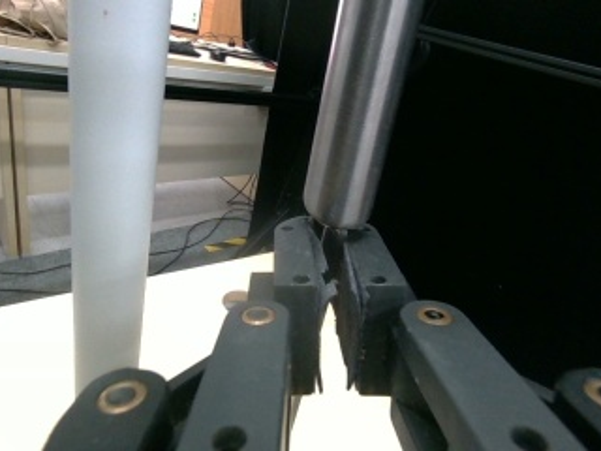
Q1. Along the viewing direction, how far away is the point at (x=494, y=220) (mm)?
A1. Estimated at 1144 mm.

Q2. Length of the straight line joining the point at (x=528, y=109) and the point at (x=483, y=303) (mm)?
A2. That's roughly 549 mm.

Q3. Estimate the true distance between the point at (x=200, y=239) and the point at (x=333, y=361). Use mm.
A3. The distance is about 1494 mm.

